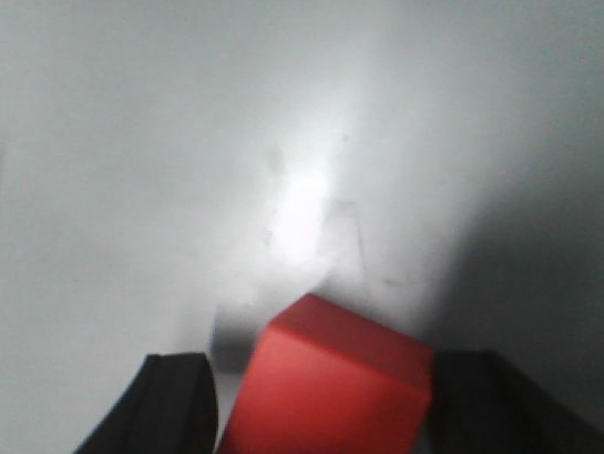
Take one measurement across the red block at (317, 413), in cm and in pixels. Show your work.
Physical size ~ 3.4 cm
Opposite edges: (244, 381), (407, 453)
Size in pixels = sqrt((407 - 244)**2 + (453 - 381)**2) = 178 px
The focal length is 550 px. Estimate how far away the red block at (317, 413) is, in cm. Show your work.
Distance from the camera = focal length * physical size / size in pixels = 550 * 3.4 / 178 = 10.5 cm
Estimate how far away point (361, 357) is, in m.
0.112
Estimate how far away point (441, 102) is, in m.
0.141
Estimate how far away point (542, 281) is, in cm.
13.8
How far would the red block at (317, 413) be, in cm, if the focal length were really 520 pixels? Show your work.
Distance from the camera = focal length * physical size / size in pixels = 520 * 3.4 / 178 = 9.9 cm
